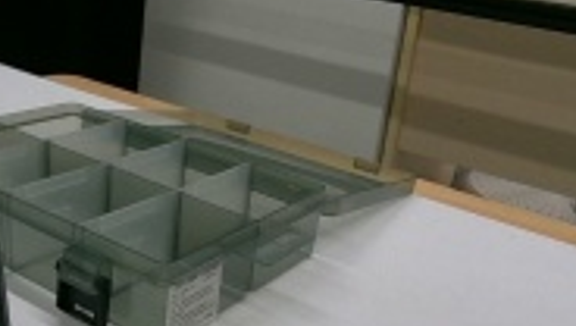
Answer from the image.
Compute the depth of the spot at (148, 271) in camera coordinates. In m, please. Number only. 0.26
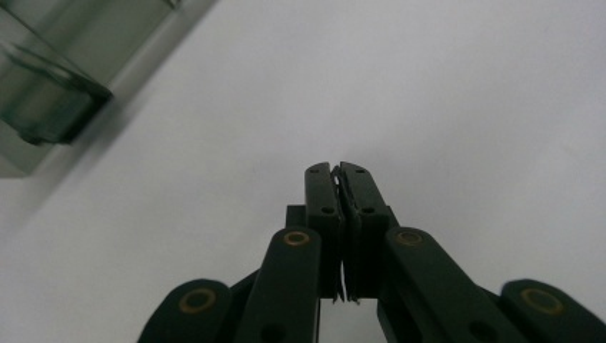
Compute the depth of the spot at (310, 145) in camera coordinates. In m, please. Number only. 0.13
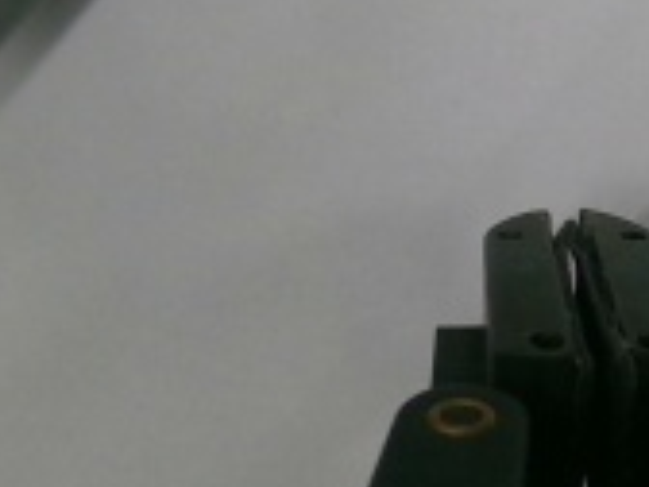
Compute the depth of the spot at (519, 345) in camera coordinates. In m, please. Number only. 0.08
